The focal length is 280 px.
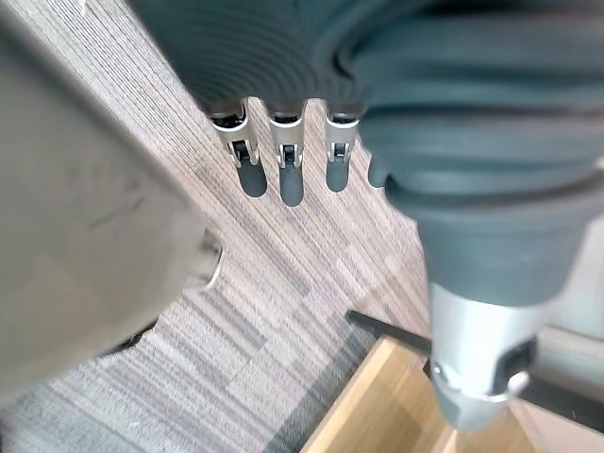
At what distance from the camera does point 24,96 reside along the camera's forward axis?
0.10 metres

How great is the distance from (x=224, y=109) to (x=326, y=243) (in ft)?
1.54

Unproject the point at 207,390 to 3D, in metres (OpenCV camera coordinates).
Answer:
(-0.163, 0.246, 0.450)

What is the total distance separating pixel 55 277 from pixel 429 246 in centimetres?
11.3

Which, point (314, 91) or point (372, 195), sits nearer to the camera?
point (314, 91)

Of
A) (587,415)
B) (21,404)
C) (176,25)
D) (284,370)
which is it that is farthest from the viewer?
(284,370)

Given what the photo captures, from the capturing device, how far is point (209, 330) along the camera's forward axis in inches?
17.77

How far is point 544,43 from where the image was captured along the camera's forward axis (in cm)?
4.1

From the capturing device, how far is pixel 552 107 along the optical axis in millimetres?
44

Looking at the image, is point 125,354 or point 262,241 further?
point 262,241

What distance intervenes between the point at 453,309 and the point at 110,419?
0.50 metres

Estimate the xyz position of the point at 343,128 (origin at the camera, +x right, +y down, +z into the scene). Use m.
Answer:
(0.015, -0.048, 0.130)

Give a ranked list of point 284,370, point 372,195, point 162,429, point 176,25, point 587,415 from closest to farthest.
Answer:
point 176,25, point 587,415, point 162,429, point 284,370, point 372,195

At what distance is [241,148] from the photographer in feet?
0.49

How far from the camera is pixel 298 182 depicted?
16.7 cm

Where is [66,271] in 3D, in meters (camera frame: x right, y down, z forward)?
(-0.081, 0.012, 0.095)

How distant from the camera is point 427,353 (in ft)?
1.42

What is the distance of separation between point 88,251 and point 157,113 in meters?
0.38

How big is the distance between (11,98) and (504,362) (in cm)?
16.7

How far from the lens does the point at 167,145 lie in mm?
417

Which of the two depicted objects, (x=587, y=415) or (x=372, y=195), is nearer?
(x=587, y=415)

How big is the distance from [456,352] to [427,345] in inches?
16.20

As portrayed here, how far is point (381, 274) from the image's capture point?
25.07 inches
